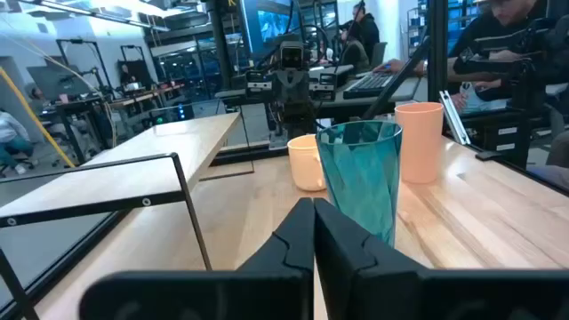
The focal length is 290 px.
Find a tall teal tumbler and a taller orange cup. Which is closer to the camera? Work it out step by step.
Tall teal tumbler: at (358, 145), depth ≈ 26.4 cm
Taller orange cup: at (418, 116), depth ≈ 45.7 cm
Depths: 26.4 < 45.7
Closer to the camera: tall teal tumbler
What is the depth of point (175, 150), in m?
0.394
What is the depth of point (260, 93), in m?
0.587
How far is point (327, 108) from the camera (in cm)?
102.6
